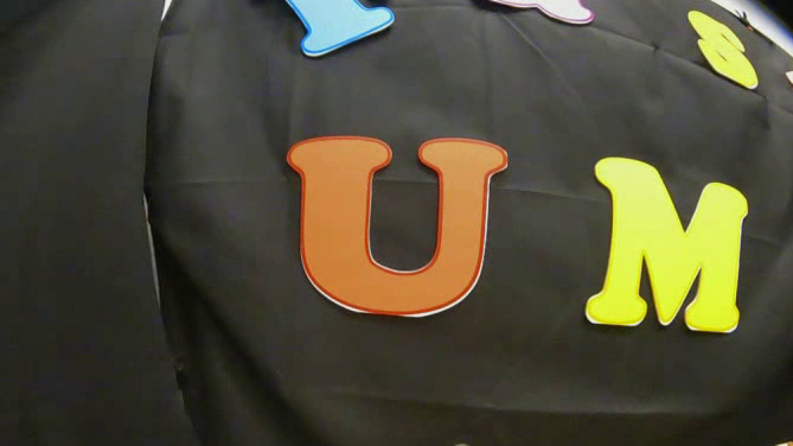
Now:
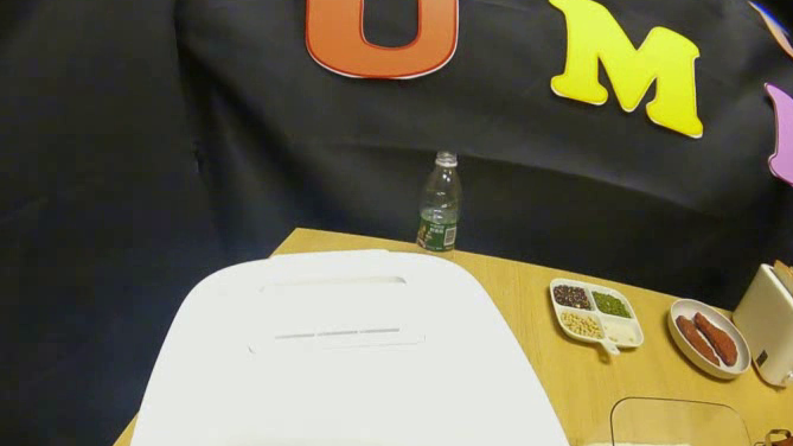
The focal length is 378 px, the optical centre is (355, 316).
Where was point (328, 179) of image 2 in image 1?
[327, 435]
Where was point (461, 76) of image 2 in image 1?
[483, 307]
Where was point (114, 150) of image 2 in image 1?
[85, 373]
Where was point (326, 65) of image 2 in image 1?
[325, 292]
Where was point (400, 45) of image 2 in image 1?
[413, 267]
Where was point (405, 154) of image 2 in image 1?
[414, 407]
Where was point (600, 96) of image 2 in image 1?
[638, 314]
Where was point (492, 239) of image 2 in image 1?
out of view
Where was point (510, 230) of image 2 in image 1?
out of view
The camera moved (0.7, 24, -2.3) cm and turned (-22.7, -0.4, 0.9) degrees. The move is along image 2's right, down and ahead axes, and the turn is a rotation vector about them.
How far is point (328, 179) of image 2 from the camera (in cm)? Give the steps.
In image 1: (327, 435)
Lens distortion: too large to triangulate
Estimated depth ≈ 64.0 cm
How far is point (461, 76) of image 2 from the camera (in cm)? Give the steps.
In image 1: (483, 307)
Lens distortion: too large to triangulate
Estimated depth ≈ 47.9 cm
